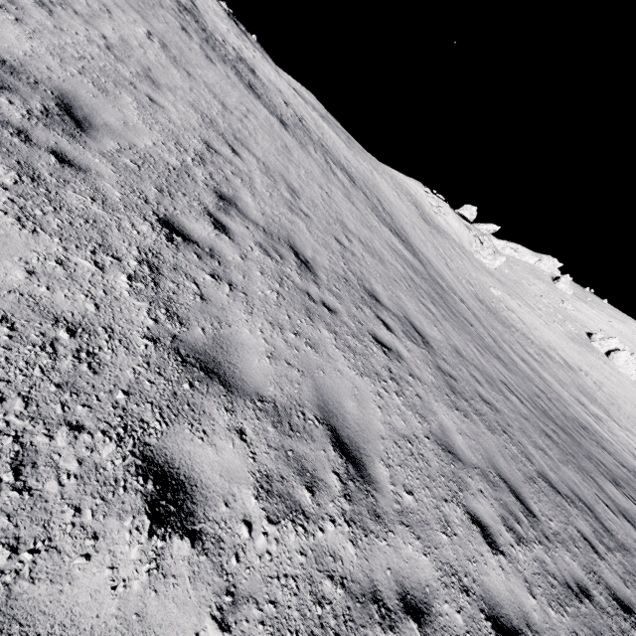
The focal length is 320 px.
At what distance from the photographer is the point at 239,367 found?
3297mm

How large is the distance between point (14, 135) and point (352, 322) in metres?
5.17

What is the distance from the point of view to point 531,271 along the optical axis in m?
62.0

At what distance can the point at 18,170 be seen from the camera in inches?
124

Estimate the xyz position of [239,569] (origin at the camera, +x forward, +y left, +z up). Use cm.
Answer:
(206, 51, -164)

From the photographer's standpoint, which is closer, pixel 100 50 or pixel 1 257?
pixel 1 257

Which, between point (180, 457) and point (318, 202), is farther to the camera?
point (318, 202)

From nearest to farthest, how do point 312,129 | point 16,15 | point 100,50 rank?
point 16,15
point 100,50
point 312,129

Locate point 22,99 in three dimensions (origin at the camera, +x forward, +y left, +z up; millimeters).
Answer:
(3963, 3684, 2718)

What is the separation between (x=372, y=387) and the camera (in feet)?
15.9

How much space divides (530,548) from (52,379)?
20.4 feet

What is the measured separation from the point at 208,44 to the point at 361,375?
17.3 m

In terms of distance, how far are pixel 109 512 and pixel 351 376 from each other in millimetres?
3301

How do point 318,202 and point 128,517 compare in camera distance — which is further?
point 318,202

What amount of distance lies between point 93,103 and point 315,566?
6932mm

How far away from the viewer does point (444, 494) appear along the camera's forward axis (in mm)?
4156

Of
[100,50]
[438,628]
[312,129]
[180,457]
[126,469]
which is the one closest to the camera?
[126,469]

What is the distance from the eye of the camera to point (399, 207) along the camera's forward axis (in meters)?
30.6

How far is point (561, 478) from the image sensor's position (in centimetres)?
805

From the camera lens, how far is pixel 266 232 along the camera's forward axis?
250 inches

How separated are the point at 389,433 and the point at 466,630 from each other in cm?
193

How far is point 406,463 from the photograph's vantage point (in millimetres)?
4078

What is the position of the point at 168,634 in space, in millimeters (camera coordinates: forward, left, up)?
(1656, 779, -1648)
